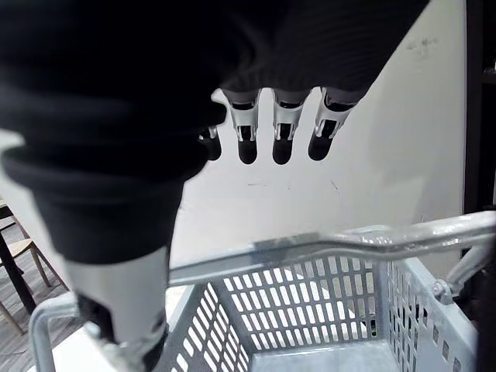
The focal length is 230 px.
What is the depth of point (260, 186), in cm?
51.0
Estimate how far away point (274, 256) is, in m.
0.157
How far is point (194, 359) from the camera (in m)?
0.269
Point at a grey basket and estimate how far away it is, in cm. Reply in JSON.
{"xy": [326, 313], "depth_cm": 33.5}
